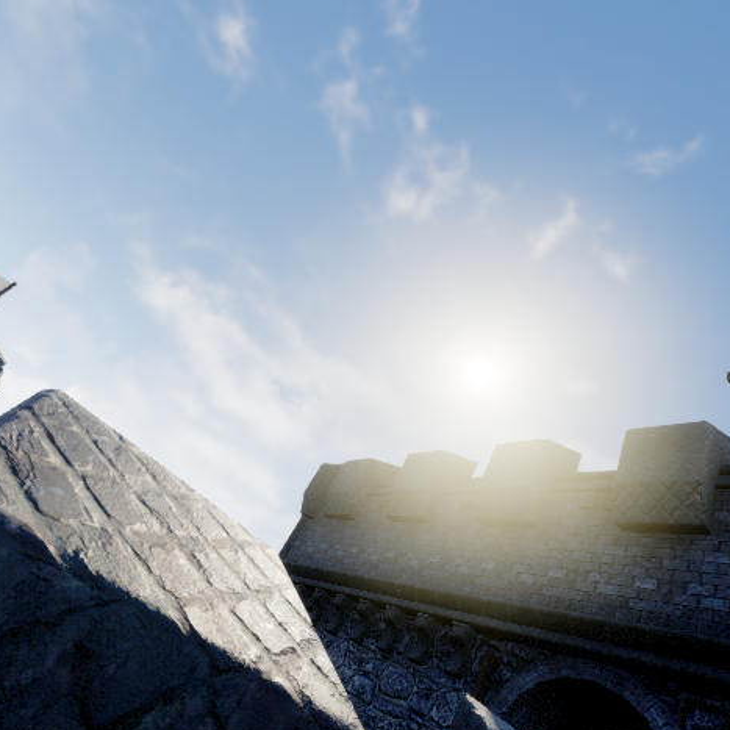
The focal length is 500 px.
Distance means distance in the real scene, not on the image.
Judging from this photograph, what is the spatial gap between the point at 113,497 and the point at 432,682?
31.4 feet

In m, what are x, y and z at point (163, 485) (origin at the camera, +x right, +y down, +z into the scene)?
(-0.83, 0.51, 2.13)

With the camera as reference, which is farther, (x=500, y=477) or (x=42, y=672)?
(x=500, y=477)

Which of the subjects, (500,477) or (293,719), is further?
(500,477)

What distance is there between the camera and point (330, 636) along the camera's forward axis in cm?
1199

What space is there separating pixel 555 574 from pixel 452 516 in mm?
3173

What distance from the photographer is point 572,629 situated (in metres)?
7.57

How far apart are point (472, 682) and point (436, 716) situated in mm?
871

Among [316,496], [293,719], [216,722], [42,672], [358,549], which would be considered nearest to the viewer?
[42,672]

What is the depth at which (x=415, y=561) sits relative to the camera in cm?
1107

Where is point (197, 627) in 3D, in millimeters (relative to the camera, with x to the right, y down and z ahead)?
(-414, 662, 1265)

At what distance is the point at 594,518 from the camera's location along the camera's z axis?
8612mm

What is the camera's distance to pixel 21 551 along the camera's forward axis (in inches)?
41.8

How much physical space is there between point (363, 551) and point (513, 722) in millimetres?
5533

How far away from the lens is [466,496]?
11.3 meters

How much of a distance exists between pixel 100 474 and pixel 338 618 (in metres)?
11.9

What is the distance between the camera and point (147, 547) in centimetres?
146

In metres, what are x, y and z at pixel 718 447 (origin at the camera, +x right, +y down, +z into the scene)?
(5.82, 1.38, 7.86)

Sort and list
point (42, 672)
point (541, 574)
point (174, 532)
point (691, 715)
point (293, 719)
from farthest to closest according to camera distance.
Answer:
point (541, 574)
point (691, 715)
point (174, 532)
point (293, 719)
point (42, 672)

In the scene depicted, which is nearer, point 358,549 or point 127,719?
point 127,719

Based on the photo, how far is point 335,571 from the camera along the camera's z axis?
12818 mm

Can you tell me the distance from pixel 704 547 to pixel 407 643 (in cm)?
606

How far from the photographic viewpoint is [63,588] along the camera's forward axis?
3.57ft
